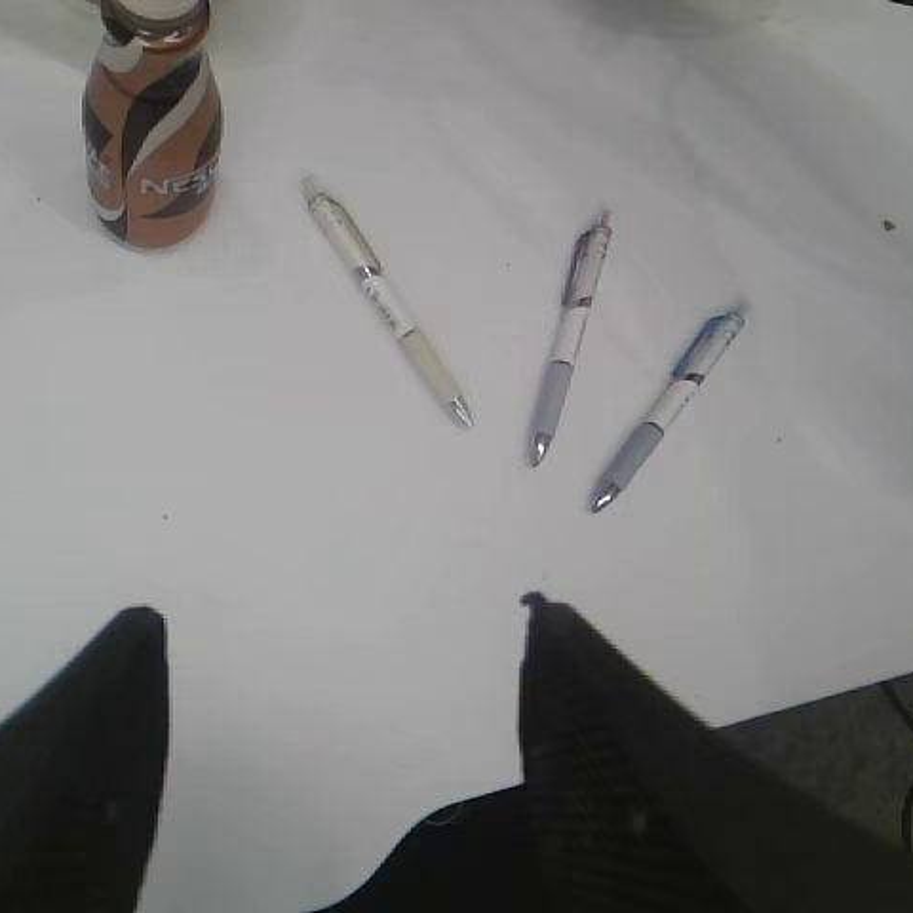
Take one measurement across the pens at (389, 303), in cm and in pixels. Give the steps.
Real size: about 15.0 cm
Edge pixels: (306, 178), (471, 425)
Apparent size = sqrt((471 - 306)^2 + (425 - 178)^2) = 297 px
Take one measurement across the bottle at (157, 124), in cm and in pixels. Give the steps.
Real size: about 5.5 cm
Edge pixels: (82, 124), (221, 124)
Apparent size = 221 - 82 = 139 px
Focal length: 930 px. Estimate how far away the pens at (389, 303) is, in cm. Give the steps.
Distance = focal length * real size / apparent size = 930 * 15.0 / 297 = 47.0 cm
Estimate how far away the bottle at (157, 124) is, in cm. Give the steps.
Distance = focal length * real size / apparent size = 930 * 5.5 / 139 = 36.8 cm
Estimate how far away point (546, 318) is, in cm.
48.2
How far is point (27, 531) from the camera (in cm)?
40.4
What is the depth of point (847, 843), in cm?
7.0
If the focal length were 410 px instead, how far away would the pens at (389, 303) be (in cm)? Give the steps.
Distance = focal length * real size / apparent size = 410 * 15.0 / 297 = 20.7 cm
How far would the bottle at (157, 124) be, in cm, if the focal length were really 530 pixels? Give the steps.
Distance = focal length * real size / apparent size = 530 * 5.5 / 139 = 21.0 cm
